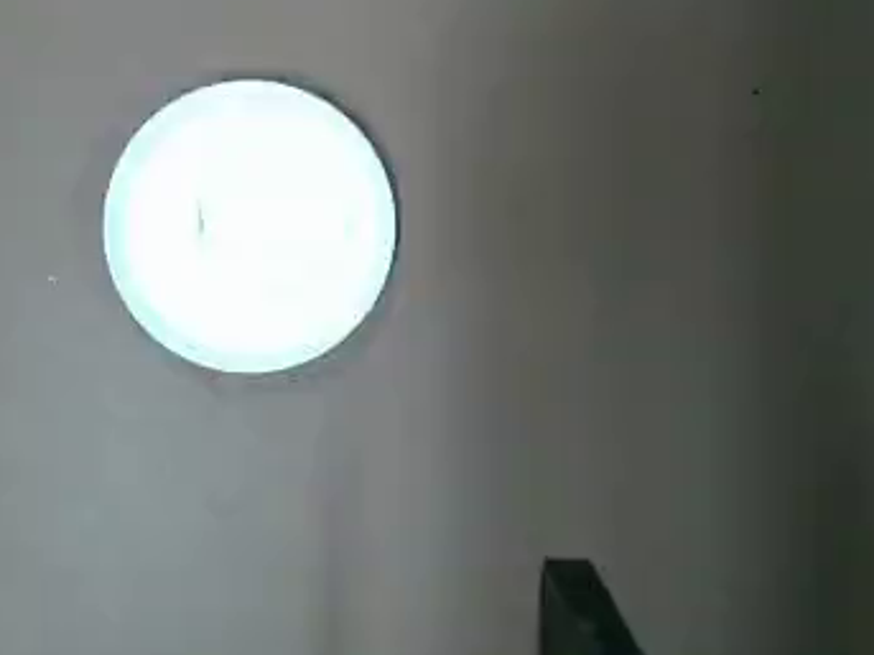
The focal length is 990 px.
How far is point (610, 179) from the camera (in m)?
0.641
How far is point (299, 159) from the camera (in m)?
0.635
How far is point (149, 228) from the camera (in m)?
0.636
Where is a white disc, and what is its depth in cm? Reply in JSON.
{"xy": [248, 202], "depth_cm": 63.7}
